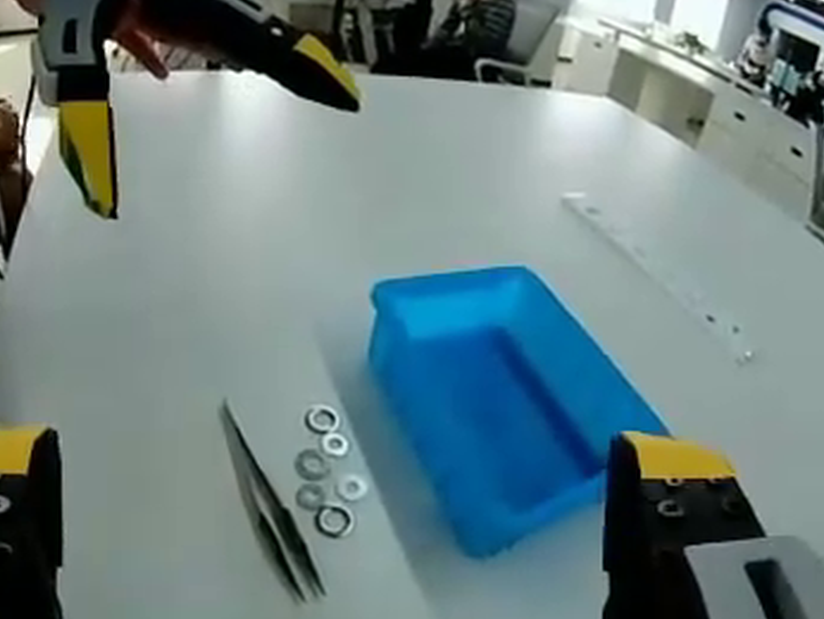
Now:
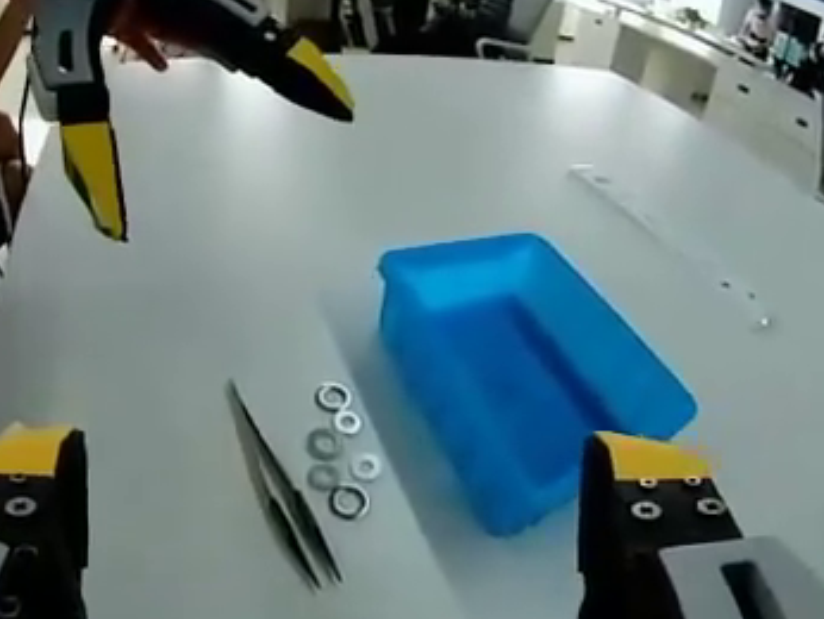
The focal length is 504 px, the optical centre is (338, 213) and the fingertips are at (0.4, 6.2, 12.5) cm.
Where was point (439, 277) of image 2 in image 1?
[429, 307]
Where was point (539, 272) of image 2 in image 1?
[527, 305]
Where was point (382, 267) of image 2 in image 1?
[374, 296]
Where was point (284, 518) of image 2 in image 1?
[272, 534]
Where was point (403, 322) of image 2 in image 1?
[393, 350]
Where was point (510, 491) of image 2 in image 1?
[490, 515]
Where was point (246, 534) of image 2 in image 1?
[235, 548]
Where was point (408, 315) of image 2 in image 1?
[398, 343]
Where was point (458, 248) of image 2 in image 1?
[449, 279]
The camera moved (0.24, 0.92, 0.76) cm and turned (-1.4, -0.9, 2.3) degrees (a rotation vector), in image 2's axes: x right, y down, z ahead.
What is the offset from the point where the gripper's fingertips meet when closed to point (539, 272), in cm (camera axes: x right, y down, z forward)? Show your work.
In image 1: (527, 305)
Lens distortion: too large to triangulate
Depth ≈ 31.6 cm
Right of the camera ≈ 13.4 cm
Down from the camera ≈ 4.0 cm
Offset = (right, down, depth) − fingertips = (13.4, 4.0, 31.6) − (0.4, 6.2, 12.5) = (13.0, -2.2, 19.1) cm
Between the fingers? no
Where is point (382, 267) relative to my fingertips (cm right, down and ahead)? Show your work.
In image 1: (374, 296)
Lens distortion: small
With the camera's turn undone = (374, 296) rotated by (1.4, 0.9, -2.3) degrees = (385, 282)
Disparity in y = 282 − 267 = 15 px
Pixels from centre = 282 − 213 = 69 px
Depth = (focal length × move down − pixels from centre × move ahead) ÷ disparity = (504 × 0.92 − 69 × 0.76) ÷ 15 = (463.68 − 52.44) ÷ 15 = 411.24 ÷ 15 = 27.4 cm
Right of the camera = (x − centre x) × depth ÷ focal length = (382 − 338) × 27.4 ÷ 504 = 2.4 cm
Down from the camera = (y − centre y) × depth ÷ focal length = (267 − 213) × 27.4 ÷ 504 = 2.9 cm
Offset = (right, down, depth) − fingertips = (2.4, 2.9, 27.4) − (0.4, 6.2, 12.5) = (2.0, -3.3, 14.9) cm
Between the fingers? no
